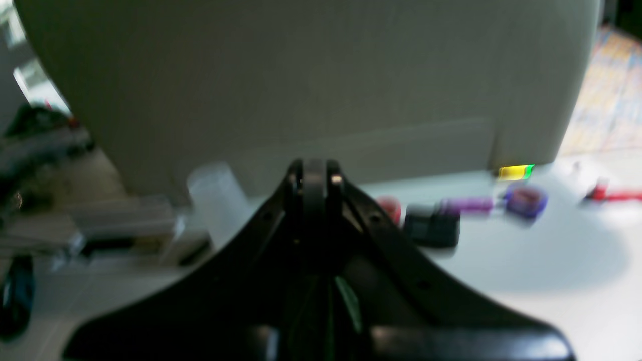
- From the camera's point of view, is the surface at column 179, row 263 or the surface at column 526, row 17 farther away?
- The surface at column 179, row 263.
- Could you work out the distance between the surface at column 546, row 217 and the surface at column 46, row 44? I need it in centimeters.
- 74.5 cm.
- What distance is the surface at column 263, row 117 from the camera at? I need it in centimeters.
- 42.0 cm.
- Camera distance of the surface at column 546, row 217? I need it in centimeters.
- 39.5 cm.
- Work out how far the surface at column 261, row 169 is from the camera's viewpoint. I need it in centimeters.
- 48.1 cm.
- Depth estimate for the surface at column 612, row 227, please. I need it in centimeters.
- 36.6 cm.
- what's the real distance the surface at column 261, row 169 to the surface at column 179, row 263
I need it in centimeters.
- 19.6 cm.
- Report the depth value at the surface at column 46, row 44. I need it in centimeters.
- 37.1 cm.
